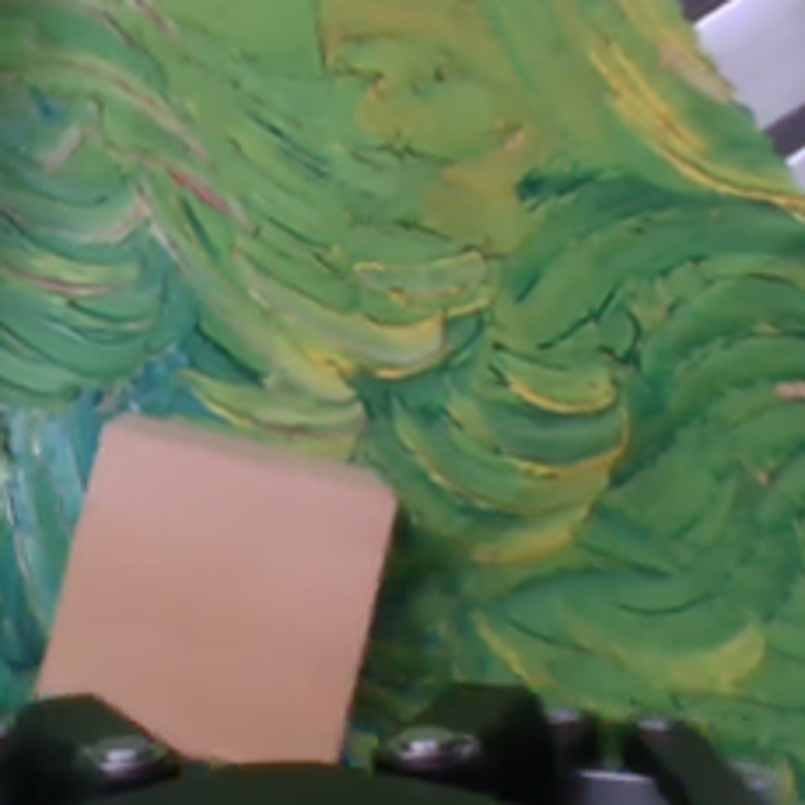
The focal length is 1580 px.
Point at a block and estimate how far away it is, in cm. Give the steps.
Pixel: (229, 554)
Edges: (68, 560), (367, 634)
Span in pixels = √((367 - 68)² + (634 - 560)²) = 308 px
True span ≈ 6.1 cm
Distance from the camera = focal length · true span / span in pixels = 1580 · 6.1 / 308 = 31.3 cm
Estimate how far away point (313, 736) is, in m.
0.31
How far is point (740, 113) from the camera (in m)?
0.38
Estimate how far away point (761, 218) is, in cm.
38.0
